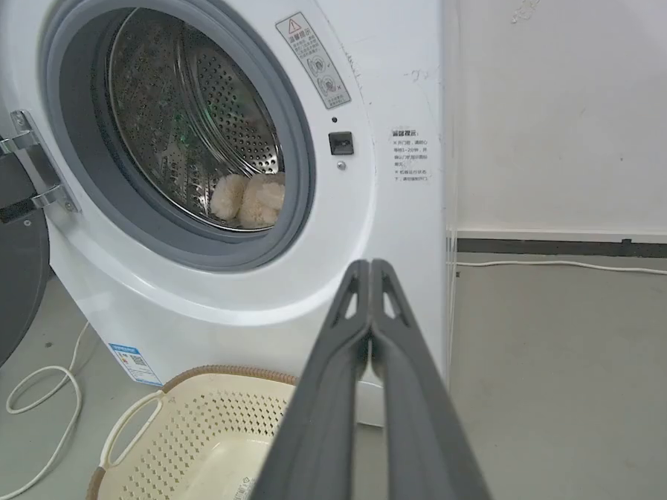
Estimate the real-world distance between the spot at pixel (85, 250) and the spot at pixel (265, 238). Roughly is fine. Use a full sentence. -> Taking depth into account, the spot at pixel (85, 250) and the spot at pixel (265, 238) are 30 centimeters apart.
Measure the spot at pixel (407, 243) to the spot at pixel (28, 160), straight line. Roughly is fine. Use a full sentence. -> Measured point to point, the spot at pixel (407, 243) and the spot at pixel (28, 160) are 49 centimeters apart.
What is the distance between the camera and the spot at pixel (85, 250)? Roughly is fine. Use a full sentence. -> Measured from the camera, the spot at pixel (85, 250) is 55 centimeters away.
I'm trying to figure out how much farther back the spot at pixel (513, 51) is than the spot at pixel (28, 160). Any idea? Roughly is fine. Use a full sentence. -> The extra depth of the spot at pixel (513, 51) over the spot at pixel (28, 160) is 19 centimeters.
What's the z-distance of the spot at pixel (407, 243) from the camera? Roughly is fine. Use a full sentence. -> From the viewpoint of this photo, the spot at pixel (407, 243) is 36 centimeters away.
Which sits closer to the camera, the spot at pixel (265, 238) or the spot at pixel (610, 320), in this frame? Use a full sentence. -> Of the spot at pixel (265, 238) and the spot at pixel (610, 320), the shallower in depth is the spot at pixel (265, 238).
